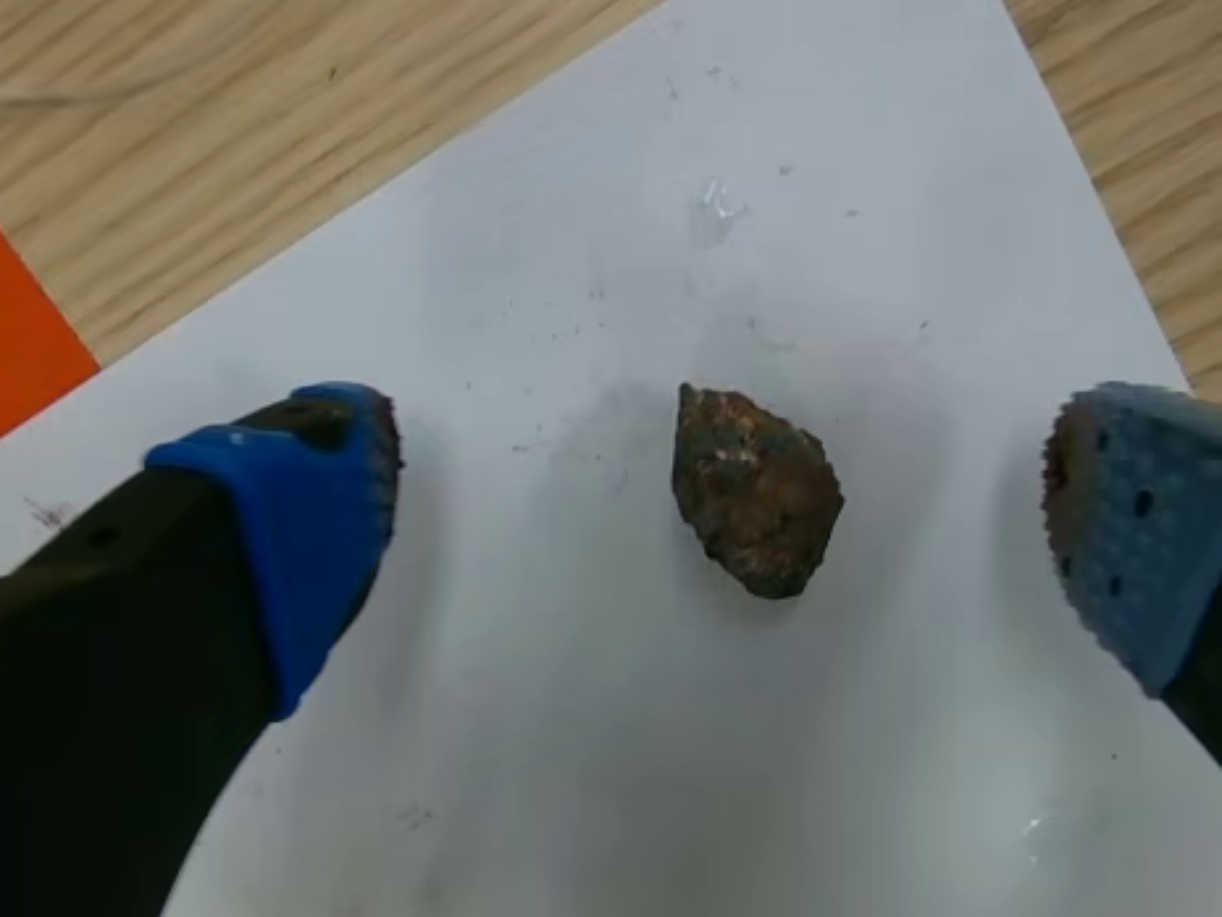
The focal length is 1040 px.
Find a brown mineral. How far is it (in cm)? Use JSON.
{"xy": [755, 490], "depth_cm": 11.4}
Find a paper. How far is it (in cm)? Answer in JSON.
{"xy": [839, 127], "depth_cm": 12.3}
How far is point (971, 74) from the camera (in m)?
0.122
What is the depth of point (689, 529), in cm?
13.5
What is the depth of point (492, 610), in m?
0.138
